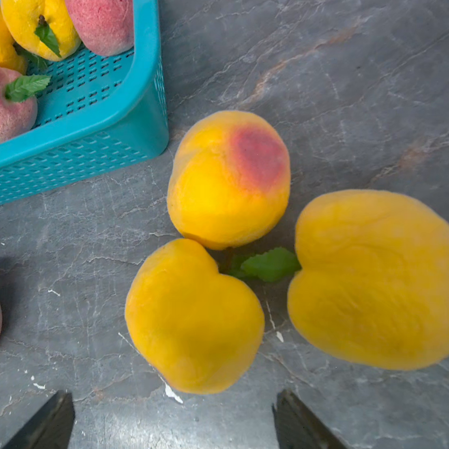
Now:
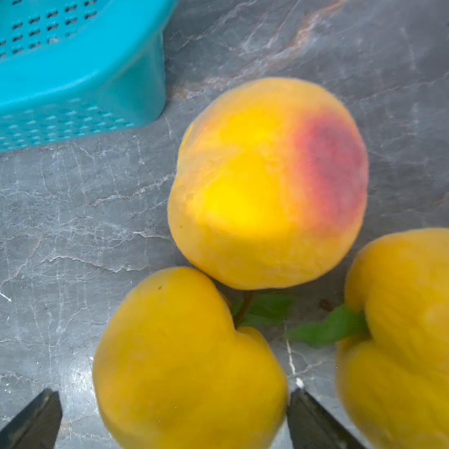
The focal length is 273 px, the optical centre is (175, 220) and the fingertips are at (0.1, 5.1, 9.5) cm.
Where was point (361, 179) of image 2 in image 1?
[279, 163]
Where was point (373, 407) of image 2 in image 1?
[312, 310]
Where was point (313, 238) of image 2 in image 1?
[247, 196]
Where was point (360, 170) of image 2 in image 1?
[278, 157]
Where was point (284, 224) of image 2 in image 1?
[226, 187]
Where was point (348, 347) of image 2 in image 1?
[295, 280]
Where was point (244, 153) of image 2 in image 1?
[201, 152]
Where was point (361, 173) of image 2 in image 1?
[279, 159]
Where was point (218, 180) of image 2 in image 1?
[188, 169]
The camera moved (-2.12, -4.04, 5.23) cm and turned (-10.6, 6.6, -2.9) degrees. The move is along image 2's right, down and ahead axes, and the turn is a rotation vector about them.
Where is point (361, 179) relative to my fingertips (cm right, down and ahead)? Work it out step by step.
In image 1: (279, 163)
Lens distortion: small
Without the rotation = (279, 163) rotated by (10.6, -6.6, 2.9) degrees = (253, 116)
Parallax in x = 253 - 361 = -108 px
Pixels from centre = 253 - 175 = 78 px
Depth = (focal length * move right - pixels from centre * move ahead) / parallax = (273 * (-2.12) - 78 * 5.23) / (-108) = (-578.76 - 407.94) / (-108) = -986.7 / (-108) = 9.1 cm
Right of the camera = (x - centre x) * depth / focal length = (361 - 175) * 9.1 / 273 = 6.2 cm
Down from the camera = (y - centre y) * depth / focal length = (179 - 220) * 9.1 / 273 = -1.4 cm
Offset = (right, down, depth) - fingertips = (6.2, -1.4, 9.1) - (0.1, 5.1, 9.5) = (6.1, -6.5, -0.4) cm
Would the fingertips close on that exact spot? no
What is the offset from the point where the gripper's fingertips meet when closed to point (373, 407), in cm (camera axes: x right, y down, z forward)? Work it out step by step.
In image 1: (312, 310)
Lens distortion: small
Without the rotation = (312, 310) rotated by (10.6, -6.6, 2.9) degrees = (267, 259)
Parallax in y = 259 - 407 = -148 px
Pixels from centre = 259 - 220 = 39 px
Depth = (focal length * move down - pixels from centre * move ahead) / parallax = (273 * (-4.04) - 39 * 5.23) / (-148) = (-1102.92 - 203.97) / (-148) = -1306.89 / (-148) = 8.8 cm
Right of the camera ~ 6.4 cm
Down from the camera ~ 5.6 cm
Offset = (right, down, depth) - fingertips = (6.4, 5.6, 8.8) - (0.1, 5.1, 9.5) = (6.3, 0.5, -0.7) cm
Would the fingertips close on that exact spot? no
